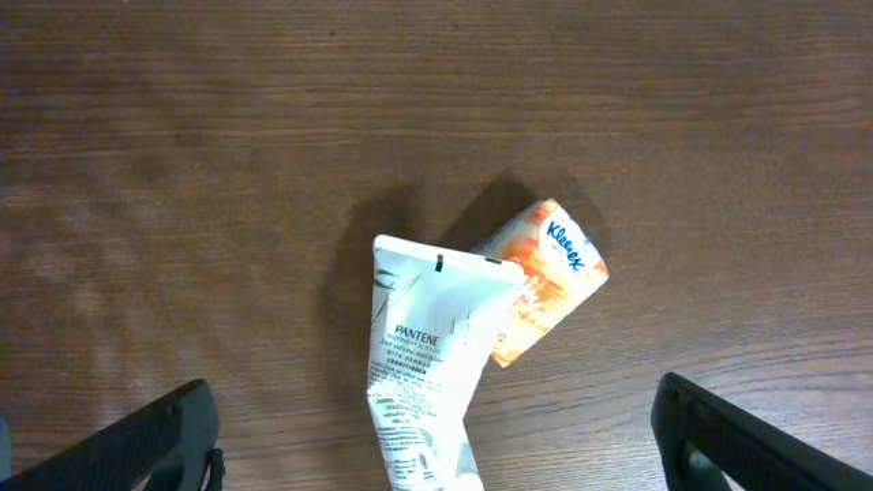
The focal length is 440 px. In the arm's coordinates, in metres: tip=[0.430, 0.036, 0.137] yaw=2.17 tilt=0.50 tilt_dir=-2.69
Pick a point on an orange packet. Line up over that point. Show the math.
Orange packet: at (540, 240)
Spot straight below the gripper: (416, 331)
Gap right in the image: about 0.061 m
Gap up in the image: about 0.042 m
Image right, in the arm's axes = (cos(yaw), sin(yaw)) = (cos(2.17), sin(2.17)) = (-0.564, 0.826)
Image up, in the arm's axes = (-sin(yaw), cos(yaw)) = (-0.826, -0.564)
Move = gap right * image right + gap up * image up = 0.061 * (-0.564, 0.826) + 0.042 * (-0.826, -0.564) = (-0.069, 0.027) m
Target = tip + move = (0.430, 0.036) + (-0.069, 0.027) = (0.361, 0.063) m
Length of the move = sqrt((-0.069)^2 + 0.027^2) = 0.074 m
Already lined up (within 0.02 m)? 0.074 >= 0.02, so no
